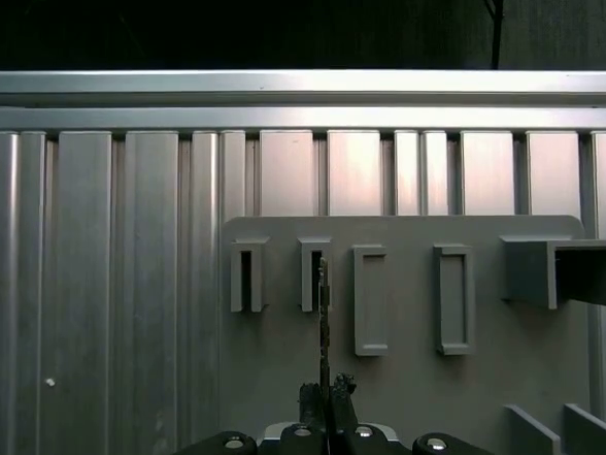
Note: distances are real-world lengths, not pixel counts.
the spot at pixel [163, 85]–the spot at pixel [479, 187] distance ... 7.7 inches.
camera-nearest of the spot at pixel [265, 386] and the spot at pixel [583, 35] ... The spot at pixel [265, 386].
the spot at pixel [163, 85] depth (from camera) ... 9.4 inches.
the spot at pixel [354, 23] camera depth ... 42.3 inches.
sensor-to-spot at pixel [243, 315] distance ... 9.1 inches.
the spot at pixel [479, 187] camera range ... 9.5 inches.
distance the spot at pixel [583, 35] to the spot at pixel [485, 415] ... 49.6 inches.
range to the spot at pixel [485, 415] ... 9.1 inches.
